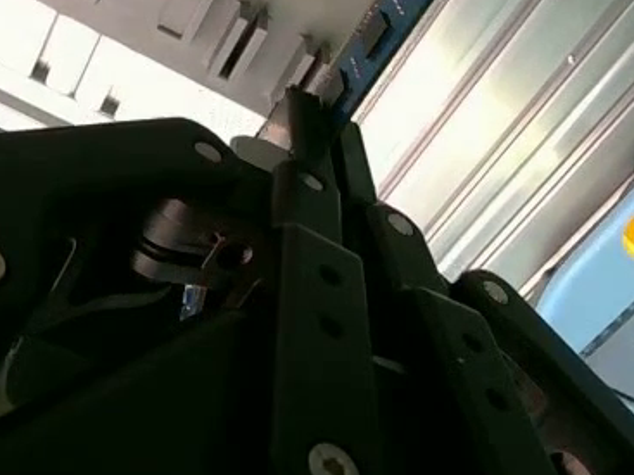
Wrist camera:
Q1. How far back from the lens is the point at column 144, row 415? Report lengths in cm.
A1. ~7.1 centimeters

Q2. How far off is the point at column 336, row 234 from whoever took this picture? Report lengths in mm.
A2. ~117 millimeters

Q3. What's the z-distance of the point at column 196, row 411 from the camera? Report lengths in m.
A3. ~0.074 meters

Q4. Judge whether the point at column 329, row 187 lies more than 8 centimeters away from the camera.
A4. Yes

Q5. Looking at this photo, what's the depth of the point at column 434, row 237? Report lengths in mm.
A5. ~419 millimeters

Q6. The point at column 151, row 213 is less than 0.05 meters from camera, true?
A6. No

